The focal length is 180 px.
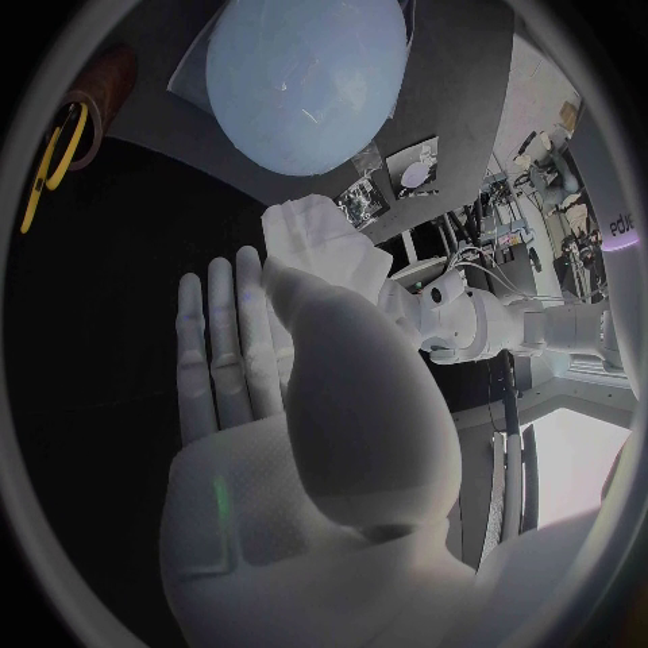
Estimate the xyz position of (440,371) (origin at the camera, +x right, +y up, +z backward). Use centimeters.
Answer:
(190.0, -60.8, -241.8)

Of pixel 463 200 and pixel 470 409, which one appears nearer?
pixel 463 200

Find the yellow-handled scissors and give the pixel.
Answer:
(53, 161)

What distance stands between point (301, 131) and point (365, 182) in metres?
0.370

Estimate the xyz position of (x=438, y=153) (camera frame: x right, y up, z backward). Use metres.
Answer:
(0.296, 0.340, -0.318)

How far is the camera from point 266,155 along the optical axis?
0.120 metres

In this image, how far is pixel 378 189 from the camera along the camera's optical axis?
1.384 ft

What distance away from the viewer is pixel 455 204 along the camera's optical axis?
513 mm

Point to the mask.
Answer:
(321,231)

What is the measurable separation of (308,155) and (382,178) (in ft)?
1.251

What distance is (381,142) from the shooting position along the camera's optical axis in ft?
0.980

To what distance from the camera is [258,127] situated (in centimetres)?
9.5

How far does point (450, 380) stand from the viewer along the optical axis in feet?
7.698

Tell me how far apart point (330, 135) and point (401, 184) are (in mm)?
431

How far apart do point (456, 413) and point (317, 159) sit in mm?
3234

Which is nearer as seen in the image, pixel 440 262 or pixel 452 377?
pixel 440 262

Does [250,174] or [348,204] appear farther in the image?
[348,204]

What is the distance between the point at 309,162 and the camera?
129 millimetres

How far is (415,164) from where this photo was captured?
35.3cm
